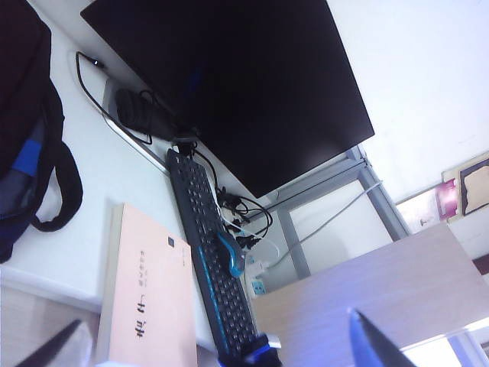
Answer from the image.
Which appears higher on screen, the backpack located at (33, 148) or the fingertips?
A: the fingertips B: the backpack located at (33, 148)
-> B
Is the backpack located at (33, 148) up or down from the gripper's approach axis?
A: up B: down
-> B
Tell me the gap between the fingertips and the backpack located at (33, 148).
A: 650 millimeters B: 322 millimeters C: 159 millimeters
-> B
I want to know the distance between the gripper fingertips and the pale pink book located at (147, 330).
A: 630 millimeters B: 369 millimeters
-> B
